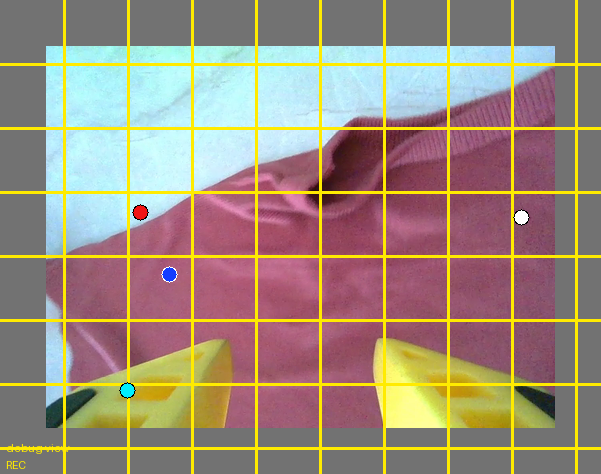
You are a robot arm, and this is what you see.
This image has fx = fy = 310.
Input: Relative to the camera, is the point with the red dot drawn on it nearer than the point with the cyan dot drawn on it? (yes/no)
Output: no
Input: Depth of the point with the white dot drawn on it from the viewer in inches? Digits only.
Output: 5.0
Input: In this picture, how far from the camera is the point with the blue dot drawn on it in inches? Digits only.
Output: 9.0
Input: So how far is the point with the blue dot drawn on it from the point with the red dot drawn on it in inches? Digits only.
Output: 2.1
